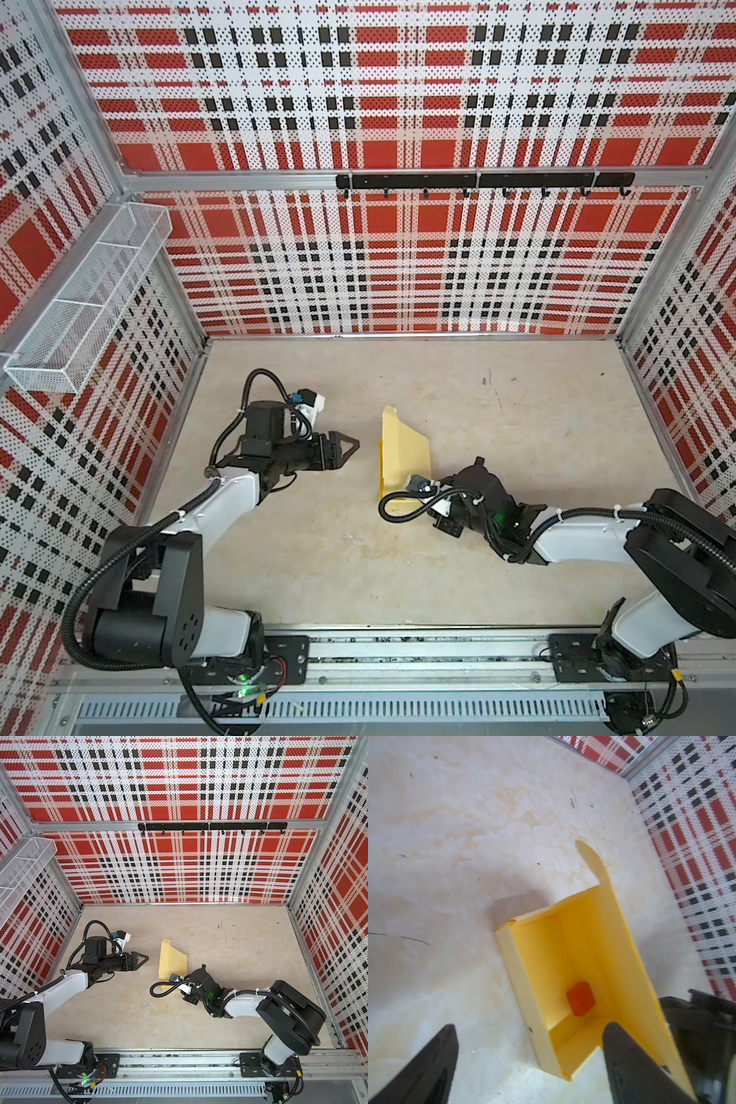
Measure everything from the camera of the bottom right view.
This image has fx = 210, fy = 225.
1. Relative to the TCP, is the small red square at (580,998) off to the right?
yes
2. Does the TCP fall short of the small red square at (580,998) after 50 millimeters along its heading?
yes
